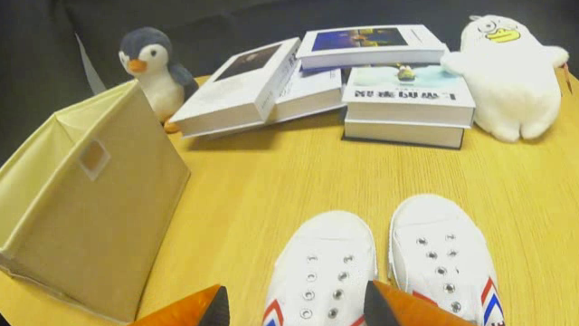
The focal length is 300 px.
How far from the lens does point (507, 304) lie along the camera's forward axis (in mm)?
179

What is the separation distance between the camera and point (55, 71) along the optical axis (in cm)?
77.7

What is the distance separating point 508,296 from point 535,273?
0.04 meters

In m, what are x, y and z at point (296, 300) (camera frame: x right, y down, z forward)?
(0.005, 0.118, 0.201)

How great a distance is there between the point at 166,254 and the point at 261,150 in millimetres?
219

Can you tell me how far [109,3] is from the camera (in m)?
0.72

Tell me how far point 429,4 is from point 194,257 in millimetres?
776

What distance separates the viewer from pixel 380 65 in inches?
17.14

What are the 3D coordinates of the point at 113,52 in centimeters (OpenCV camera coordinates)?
(-62.8, -46.0, 85.9)

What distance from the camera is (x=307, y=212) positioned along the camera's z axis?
0.33 meters

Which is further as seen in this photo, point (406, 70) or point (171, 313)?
point (406, 70)

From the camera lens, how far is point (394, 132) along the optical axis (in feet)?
1.26

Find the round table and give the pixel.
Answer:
[566,216]

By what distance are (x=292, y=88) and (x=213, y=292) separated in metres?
0.39

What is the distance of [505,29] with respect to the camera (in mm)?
295

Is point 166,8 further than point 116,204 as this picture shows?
Yes

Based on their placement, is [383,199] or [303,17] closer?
[383,199]

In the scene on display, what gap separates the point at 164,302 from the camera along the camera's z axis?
0.27 meters
